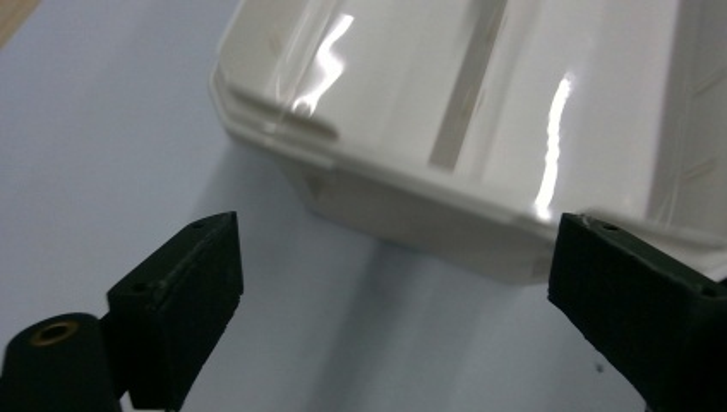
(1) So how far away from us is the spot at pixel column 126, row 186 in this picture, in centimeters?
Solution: 25.4 centimeters
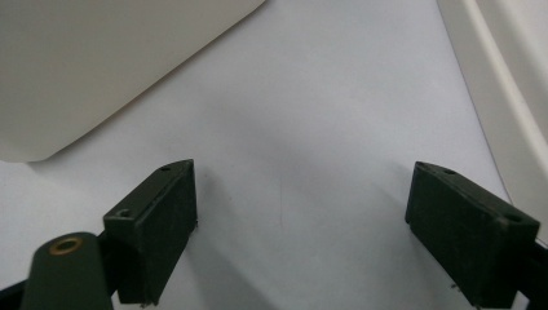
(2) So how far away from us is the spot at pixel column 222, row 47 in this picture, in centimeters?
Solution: 14.7 centimeters
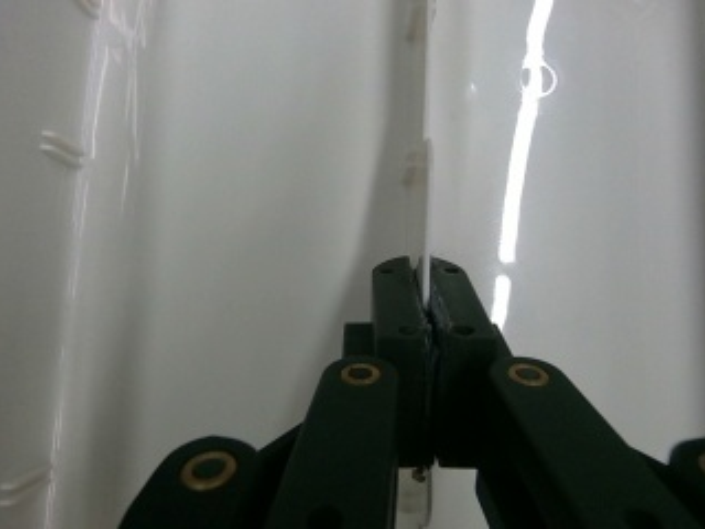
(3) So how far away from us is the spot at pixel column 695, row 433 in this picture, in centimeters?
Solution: 17.3 centimeters
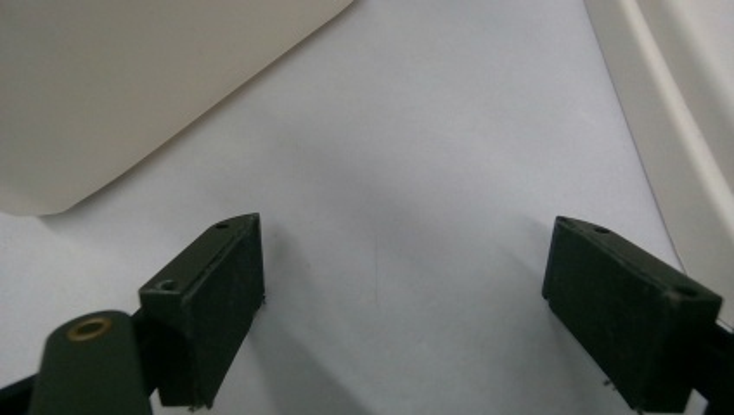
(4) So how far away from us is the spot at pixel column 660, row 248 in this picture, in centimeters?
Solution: 11.2 centimeters
